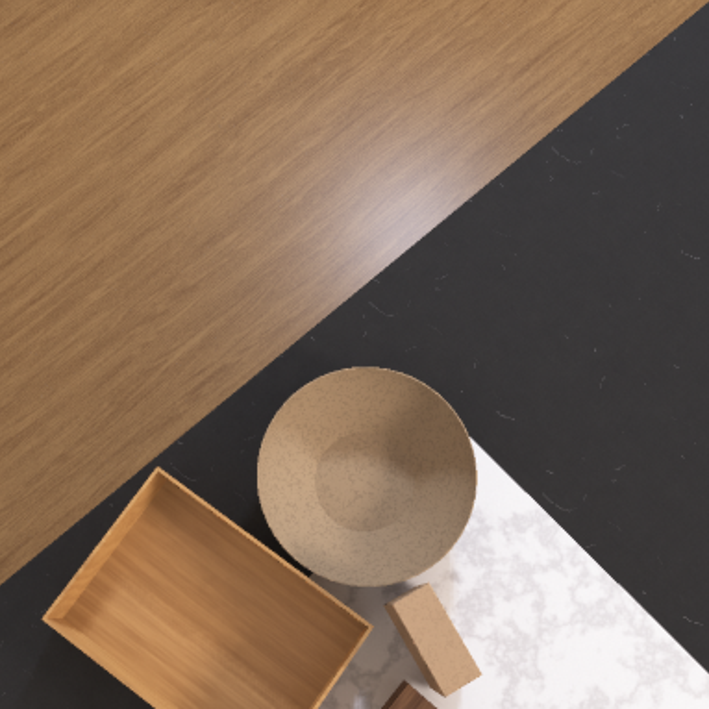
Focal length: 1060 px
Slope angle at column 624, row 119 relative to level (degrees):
0 deg
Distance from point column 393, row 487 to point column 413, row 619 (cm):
15.7 centimeters
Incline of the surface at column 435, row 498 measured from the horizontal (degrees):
39 deg
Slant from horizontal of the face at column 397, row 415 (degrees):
39 deg
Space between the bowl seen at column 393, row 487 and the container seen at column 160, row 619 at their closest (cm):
0.6 centimeters
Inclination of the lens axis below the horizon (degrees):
76 deg
